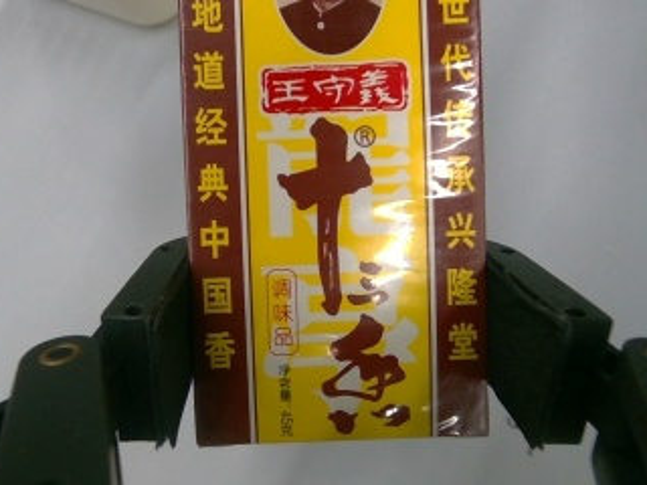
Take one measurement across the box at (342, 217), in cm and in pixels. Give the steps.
Real size: about 5.1 cm
Edge pixels: (189, 223), (484, 212)
Size in the image = sqrt((484 - 189)^2 + (223 - 212)^2) = 295 px
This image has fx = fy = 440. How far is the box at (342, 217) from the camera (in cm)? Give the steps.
Depth = focal length * real size / size in the image = 440 * 5.1 / 295 = 7.6 cm
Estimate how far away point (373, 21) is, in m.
0.074
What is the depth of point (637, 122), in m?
0.149
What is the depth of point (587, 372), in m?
0.062
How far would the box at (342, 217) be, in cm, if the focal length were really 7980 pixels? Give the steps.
Depth = focal length * real size / size in the image = 7980 * 5.1 / 295 = 138.0 cm
